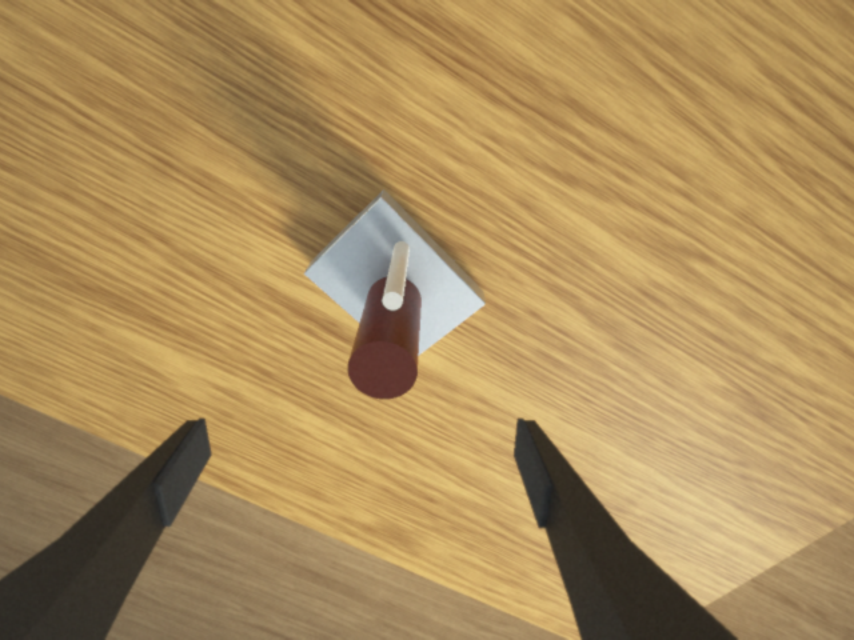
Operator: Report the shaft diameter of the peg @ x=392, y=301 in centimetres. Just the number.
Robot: 0.7
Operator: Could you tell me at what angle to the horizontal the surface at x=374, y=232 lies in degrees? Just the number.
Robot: 0
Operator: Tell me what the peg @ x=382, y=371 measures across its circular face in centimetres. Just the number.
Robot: 2.7
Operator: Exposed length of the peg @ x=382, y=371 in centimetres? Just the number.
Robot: 6.0
